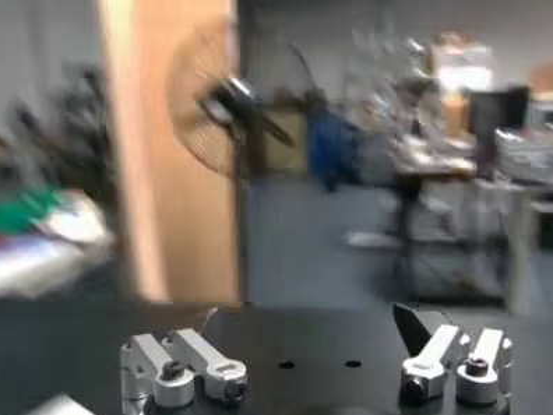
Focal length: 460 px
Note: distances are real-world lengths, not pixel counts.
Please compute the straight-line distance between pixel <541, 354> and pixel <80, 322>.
62.1 centimeters
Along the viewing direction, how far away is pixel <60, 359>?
58.5 centimeters
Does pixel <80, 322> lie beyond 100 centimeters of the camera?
no
